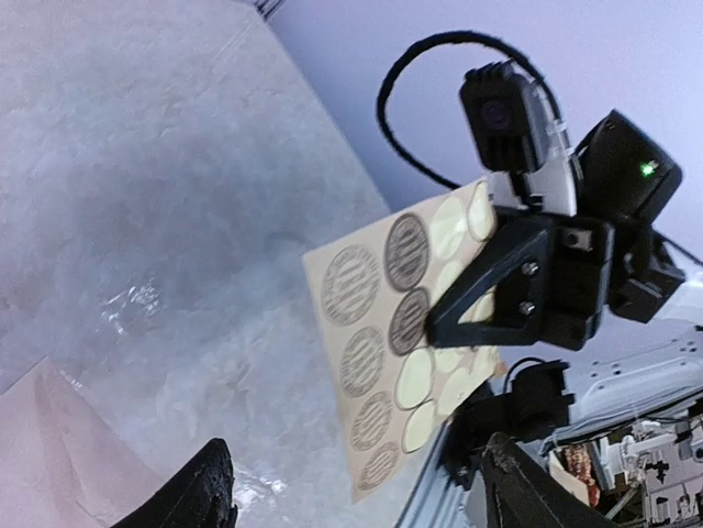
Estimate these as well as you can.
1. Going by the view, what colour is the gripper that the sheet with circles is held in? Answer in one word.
Black
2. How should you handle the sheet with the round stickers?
Grip it gently by an edge so that it doesn't crease or tear.
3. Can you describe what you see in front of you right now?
A black robotic gripper on the right is holding a beige sheet covered in round stickers, some with dark striped patterns and some plain pale yellow. Beneath it is a shiny greyish surface, with a pale pink piece of thin material at the lower left. Some blurry clutter is visible at the lower right.
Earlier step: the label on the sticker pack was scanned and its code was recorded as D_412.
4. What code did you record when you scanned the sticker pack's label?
The code recorded from the label was D_412.
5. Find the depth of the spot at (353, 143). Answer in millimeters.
655
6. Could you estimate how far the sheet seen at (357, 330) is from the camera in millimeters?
125
